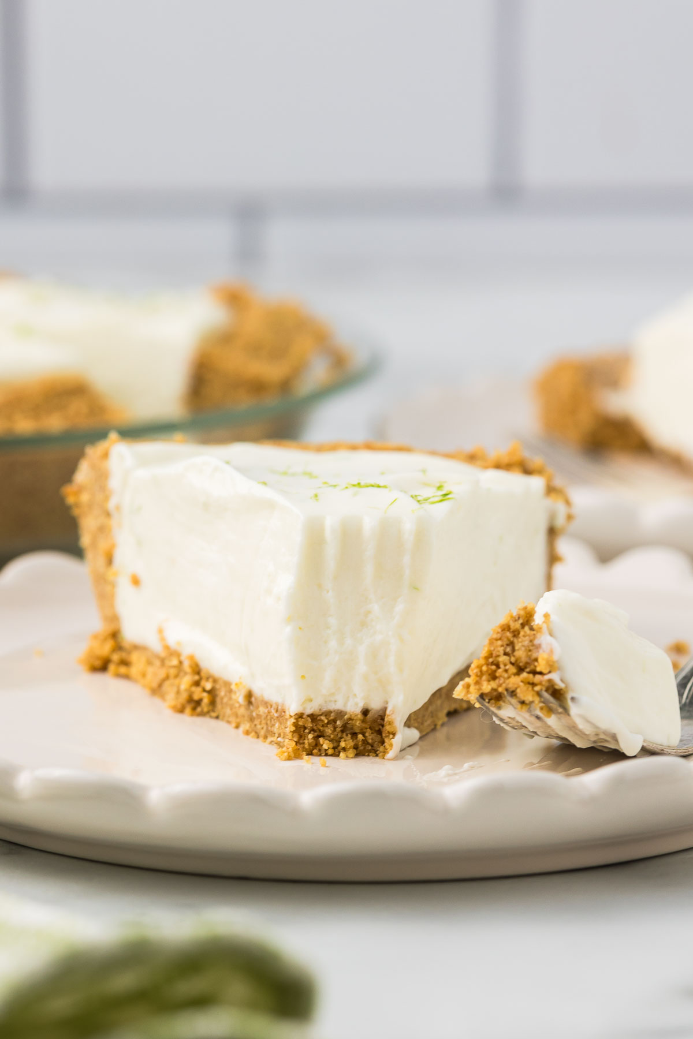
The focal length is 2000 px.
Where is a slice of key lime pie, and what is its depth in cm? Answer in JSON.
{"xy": [308, 578], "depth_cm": 37.7}
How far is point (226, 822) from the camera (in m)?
0.33
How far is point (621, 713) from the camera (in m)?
0.35
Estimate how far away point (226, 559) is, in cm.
39.8
